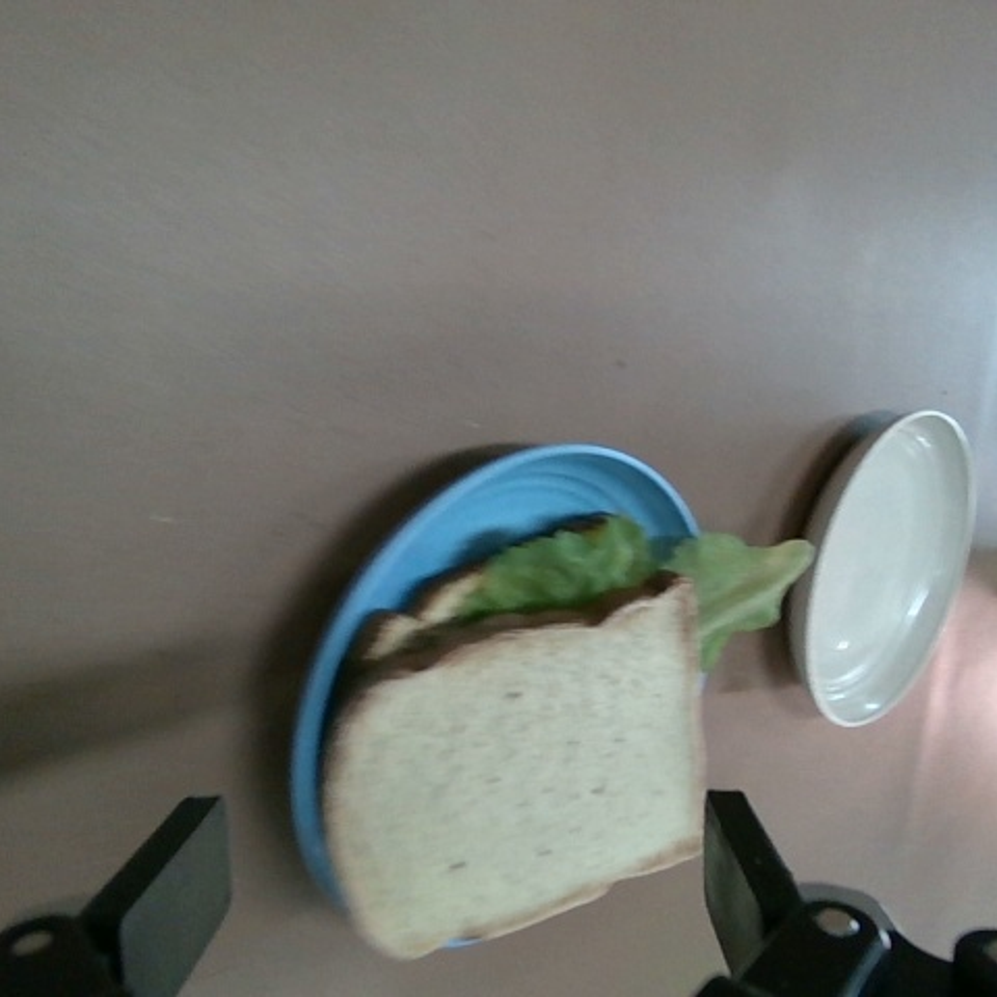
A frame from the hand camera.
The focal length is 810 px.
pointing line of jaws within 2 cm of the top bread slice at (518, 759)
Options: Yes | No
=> No
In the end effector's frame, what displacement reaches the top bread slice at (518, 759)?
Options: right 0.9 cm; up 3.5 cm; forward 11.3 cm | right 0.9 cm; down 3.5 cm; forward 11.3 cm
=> right 0.9 cm; down 3.5 cm; forward 11.3 cm
